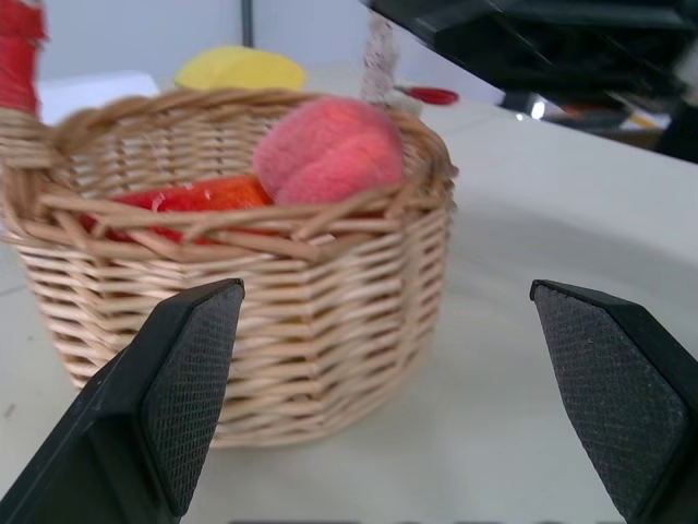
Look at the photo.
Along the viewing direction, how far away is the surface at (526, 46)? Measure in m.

0.112 metres

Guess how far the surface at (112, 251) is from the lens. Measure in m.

0.132 metres

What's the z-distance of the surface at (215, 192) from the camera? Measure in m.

0.192 metres

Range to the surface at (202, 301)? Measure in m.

0.082 metres

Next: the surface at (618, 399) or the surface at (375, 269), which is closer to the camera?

The surface at (618, 399)

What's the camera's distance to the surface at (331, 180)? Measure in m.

0.167 metres

